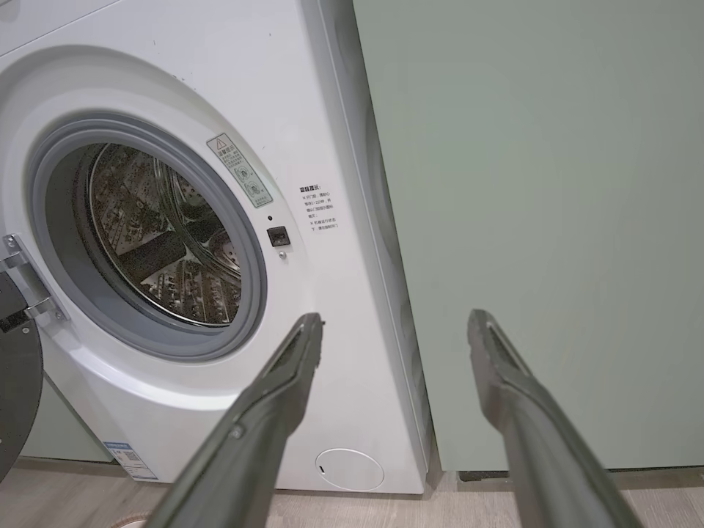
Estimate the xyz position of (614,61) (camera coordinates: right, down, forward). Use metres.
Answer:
(0.214, -0.166, 0.265)

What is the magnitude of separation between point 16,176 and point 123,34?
27.0 cm

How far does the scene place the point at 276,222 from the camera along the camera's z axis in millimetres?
417

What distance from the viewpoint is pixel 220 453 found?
0.065m

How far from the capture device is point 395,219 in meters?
0.367

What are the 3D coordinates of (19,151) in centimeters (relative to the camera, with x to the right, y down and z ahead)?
(-40.5, -13.7, 46.1)

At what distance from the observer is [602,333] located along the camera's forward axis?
37.1 cm

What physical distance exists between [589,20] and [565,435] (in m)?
0.334

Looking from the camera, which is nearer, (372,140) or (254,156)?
(372,140)

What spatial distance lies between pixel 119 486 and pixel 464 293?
2.839ft

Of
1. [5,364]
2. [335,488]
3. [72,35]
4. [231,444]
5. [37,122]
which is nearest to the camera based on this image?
[231,444]

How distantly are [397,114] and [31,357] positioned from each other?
613 mm

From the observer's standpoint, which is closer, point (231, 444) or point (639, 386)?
point (231, 444)

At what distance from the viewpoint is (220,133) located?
38.3 centimetres

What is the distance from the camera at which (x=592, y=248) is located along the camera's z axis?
1.095ft

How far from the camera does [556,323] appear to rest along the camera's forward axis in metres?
0.378

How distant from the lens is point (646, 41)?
9.99 inches

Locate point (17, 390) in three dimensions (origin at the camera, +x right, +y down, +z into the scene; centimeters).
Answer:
(-46.7, 17.7, 52.7)

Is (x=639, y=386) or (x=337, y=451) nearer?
(x=639, y=386)

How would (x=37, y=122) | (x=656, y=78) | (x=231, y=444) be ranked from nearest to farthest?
(x=231, y=444), (x=656, y=78), (x=37, y=122)

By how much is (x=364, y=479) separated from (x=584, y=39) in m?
0.633

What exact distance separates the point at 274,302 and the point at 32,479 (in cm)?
91.6

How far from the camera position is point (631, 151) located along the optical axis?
0.949 feet
